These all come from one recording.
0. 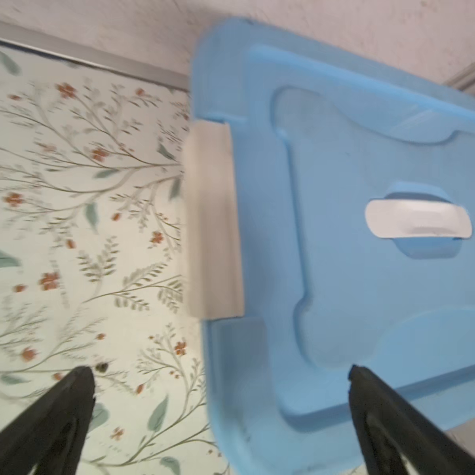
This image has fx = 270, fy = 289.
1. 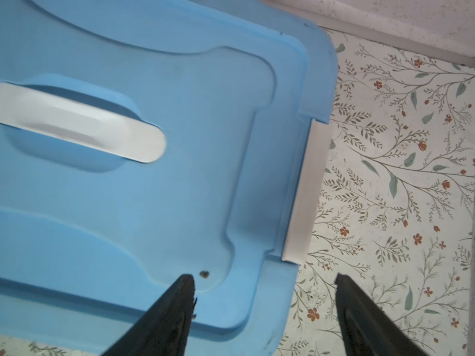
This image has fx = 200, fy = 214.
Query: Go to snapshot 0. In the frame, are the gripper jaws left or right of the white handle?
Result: Left.
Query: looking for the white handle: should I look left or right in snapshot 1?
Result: Left.
